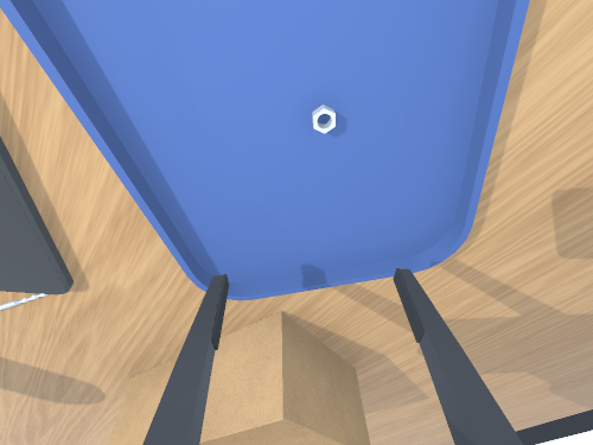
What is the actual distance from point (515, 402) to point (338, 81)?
48.6cm

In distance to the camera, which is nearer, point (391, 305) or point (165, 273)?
point (165, 273)

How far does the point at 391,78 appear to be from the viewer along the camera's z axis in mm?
131

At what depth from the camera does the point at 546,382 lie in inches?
13.77

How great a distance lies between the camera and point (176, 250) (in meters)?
0.170

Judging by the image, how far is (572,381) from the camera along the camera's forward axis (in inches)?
13.82

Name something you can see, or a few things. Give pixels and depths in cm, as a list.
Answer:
- nut [329,124]: 13.8 cm
- box [256,408]: 18.7 cm
- tray [249,86]: 13.0 cm

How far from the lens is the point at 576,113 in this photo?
0.147 meters

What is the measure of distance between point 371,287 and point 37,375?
33.4 cm

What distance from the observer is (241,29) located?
0.118 m

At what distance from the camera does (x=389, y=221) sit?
17.8 cm

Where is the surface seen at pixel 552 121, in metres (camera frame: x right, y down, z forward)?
(0.122, -0.047, 0.149)

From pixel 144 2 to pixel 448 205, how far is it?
168mm

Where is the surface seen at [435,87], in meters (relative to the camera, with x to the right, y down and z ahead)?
(0.060, -0.057, 0.134)

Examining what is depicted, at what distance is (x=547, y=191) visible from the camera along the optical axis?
0.174m

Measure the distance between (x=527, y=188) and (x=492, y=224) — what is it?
2.7cm
